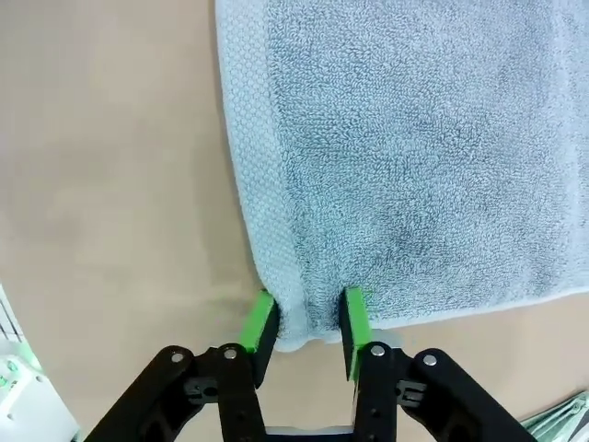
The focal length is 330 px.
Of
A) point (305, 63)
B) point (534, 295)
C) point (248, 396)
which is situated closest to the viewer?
point (248, 396)

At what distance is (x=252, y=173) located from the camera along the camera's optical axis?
5.07 inches

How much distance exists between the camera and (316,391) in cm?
18.3

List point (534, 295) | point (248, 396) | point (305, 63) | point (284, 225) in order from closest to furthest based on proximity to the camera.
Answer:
point (248, 396), point (305, 63), point (284, 225), point (534, 295)

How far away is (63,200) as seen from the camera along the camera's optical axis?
0.412ft

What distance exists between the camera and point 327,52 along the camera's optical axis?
0.112 metres

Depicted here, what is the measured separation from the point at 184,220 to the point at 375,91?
93 millimetres

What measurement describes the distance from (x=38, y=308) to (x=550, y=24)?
12.38 inches

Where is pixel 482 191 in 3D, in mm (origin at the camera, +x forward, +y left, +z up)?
(139, -87, 17)

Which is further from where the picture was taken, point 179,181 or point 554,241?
point 554,241

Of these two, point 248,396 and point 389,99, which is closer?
point 248,396

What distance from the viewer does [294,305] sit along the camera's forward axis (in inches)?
5.95

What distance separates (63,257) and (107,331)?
0.048 m

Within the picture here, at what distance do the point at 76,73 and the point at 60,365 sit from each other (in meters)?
0.177

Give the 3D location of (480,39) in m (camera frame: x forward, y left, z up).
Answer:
(0.110, -0.079, 0.081)

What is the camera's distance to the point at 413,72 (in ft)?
0.382

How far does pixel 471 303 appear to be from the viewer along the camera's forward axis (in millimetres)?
165

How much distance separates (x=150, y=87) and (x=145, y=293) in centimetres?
9.4

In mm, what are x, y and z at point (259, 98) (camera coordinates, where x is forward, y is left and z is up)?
(117, 14, 49)

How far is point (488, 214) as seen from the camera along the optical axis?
14.4cm

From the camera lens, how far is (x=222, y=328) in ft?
0.520

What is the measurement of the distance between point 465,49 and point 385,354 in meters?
0.123

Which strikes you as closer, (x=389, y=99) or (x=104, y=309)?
(x=389, y=99)
